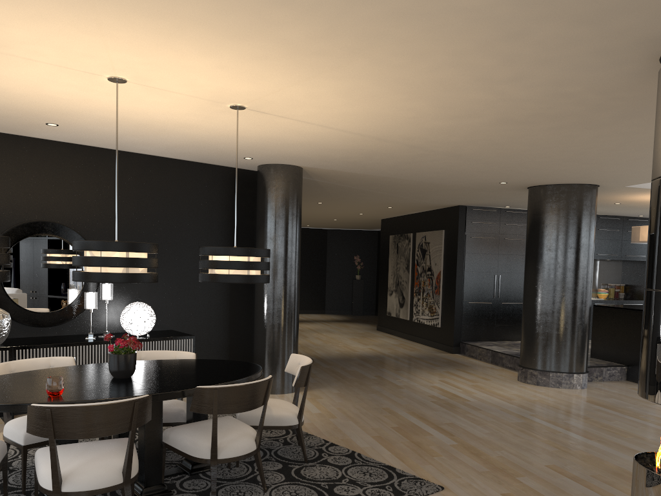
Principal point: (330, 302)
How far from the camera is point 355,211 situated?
1220 cm

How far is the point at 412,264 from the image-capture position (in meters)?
12.2

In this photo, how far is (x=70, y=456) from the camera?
324cm

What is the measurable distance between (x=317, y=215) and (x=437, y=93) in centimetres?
968

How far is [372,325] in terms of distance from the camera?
15338mm

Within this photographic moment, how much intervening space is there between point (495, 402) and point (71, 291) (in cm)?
489

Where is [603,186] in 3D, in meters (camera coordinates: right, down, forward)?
(3.67, -1.56, 7.67)

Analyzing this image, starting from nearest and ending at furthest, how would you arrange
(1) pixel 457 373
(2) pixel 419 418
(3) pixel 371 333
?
(2) pixel 419 418, (1) pixel 457 373, (3) pixel 371 333

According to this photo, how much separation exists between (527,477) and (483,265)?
6.73m

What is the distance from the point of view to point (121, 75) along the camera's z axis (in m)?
3.64

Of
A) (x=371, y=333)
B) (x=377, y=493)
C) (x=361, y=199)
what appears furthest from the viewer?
(x=371, y=333)

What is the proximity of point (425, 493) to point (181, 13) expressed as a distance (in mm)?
3253

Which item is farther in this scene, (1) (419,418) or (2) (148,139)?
(1) (419,418)

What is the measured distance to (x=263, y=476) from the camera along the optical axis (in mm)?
3857

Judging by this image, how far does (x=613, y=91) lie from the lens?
12.0 feet

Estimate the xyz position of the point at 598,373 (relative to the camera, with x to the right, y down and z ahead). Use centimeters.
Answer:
(388, 103, 825)

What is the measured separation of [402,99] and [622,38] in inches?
58.9

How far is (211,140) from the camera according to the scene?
5.50 m

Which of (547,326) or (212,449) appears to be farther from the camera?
(547,326)

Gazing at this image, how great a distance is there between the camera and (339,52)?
3.14 m

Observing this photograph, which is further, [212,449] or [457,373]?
[457,373]

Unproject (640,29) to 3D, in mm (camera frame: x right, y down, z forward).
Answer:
(1485, -1308, 2729)

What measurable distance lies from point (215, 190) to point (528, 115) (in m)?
3.86
